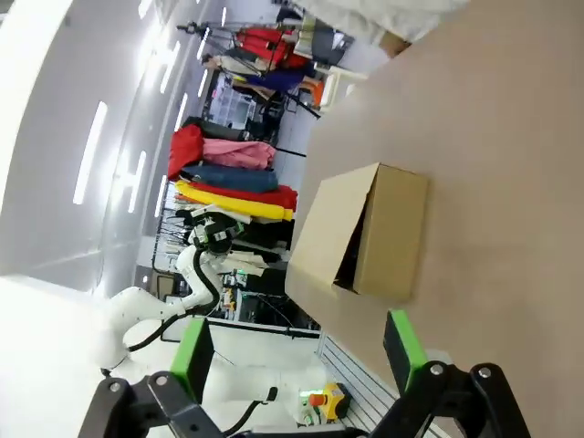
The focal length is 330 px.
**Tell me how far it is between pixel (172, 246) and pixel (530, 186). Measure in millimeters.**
Just about 2135 millimeters.

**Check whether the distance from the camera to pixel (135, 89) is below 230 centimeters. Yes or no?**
no

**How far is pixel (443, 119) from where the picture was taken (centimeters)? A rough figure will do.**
The camera is 43 centimeters from pixel (443, 119).

